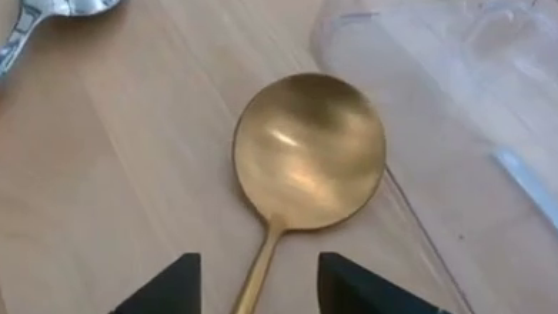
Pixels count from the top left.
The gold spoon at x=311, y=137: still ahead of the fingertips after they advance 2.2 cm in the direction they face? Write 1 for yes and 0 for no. 1
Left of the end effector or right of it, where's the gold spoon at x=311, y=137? Right
